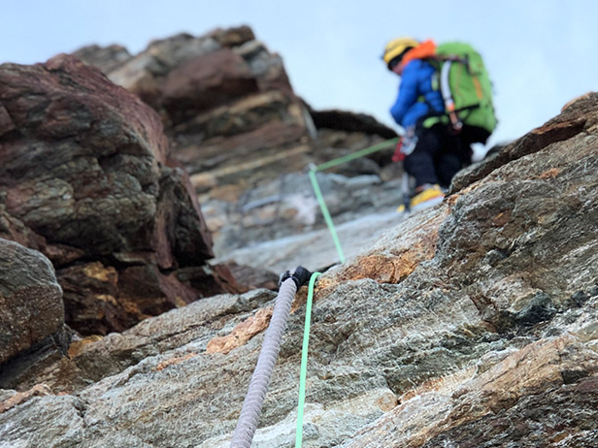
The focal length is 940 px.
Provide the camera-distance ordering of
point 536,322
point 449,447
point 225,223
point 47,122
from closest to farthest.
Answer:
point 449,447, point 536,322, point 47,122, point 225,223

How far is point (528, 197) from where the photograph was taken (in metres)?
6.87

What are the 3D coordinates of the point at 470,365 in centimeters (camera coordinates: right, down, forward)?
(108, 89, 594)

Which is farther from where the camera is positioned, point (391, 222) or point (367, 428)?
point (391, 222)

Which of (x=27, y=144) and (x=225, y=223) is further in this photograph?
(x=225, y=223)

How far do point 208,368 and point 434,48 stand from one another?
363 inches

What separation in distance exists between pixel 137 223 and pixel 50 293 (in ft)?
9.40

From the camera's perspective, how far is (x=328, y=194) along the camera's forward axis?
19961 millimetres

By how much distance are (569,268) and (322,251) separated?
8.85m

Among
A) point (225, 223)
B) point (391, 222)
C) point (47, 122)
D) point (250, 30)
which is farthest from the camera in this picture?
point (250, 30)

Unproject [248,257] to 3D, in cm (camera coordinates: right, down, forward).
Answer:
(-91, 60, 1678)

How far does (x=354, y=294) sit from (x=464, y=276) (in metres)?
0.85

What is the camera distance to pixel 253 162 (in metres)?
23.0

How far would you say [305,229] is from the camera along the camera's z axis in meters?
18.5

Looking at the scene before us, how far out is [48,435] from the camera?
6689mm

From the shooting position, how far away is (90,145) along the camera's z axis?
11541 millimetres

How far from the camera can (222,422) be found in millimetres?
6403

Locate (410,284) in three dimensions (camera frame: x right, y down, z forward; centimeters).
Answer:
(82, 45, 691)

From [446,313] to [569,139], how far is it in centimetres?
199

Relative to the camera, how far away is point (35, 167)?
11570 mm

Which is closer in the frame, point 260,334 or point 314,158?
point 260,334

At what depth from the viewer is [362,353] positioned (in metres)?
6.47

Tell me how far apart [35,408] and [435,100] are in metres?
9.57
